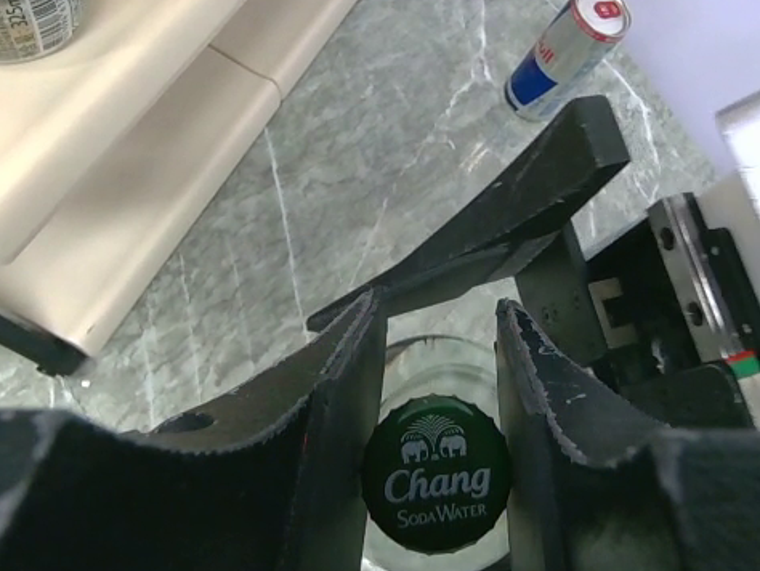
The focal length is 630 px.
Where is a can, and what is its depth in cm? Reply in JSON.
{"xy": [590, 24], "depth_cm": 48.3}
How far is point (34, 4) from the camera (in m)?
0.20
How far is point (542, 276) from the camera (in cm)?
21.4
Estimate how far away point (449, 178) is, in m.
0.54
